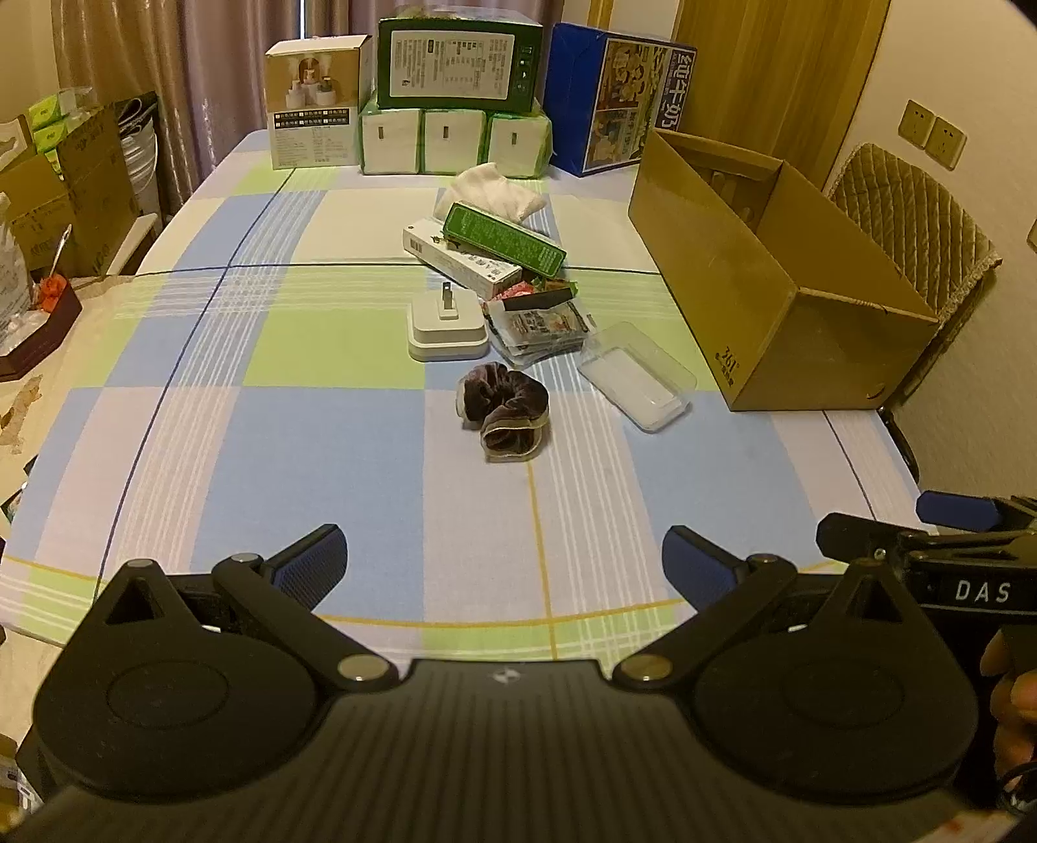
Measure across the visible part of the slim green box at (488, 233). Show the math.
Physical span ≈ 11.3 cm
Endpoints: (447, 216), (561, 263)
Span in pixels = √((561 − 447)² + (263 − 216)²) = 123 px
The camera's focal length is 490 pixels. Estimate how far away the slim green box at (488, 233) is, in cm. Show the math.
Depth = focal length × physical span / span in pixels = 490 × 11.3 / 123 = 45.0 cm
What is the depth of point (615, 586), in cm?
27.4
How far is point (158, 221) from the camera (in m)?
1.159
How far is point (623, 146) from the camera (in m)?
0.664
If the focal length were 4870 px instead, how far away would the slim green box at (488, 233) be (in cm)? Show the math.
Depth = focal length × physical span / span in pixels = 4870 × 11.3 / 123 = 447.4 cm
